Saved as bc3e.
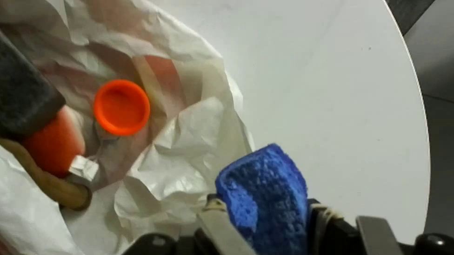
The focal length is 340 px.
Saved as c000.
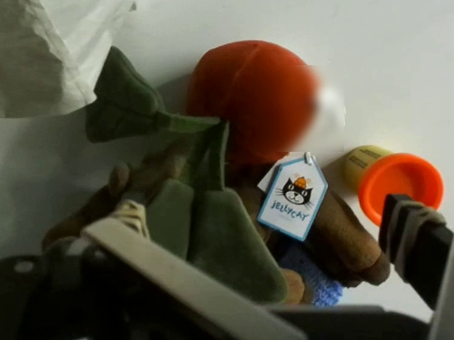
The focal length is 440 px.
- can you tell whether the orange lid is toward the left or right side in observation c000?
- right
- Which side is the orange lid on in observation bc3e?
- left
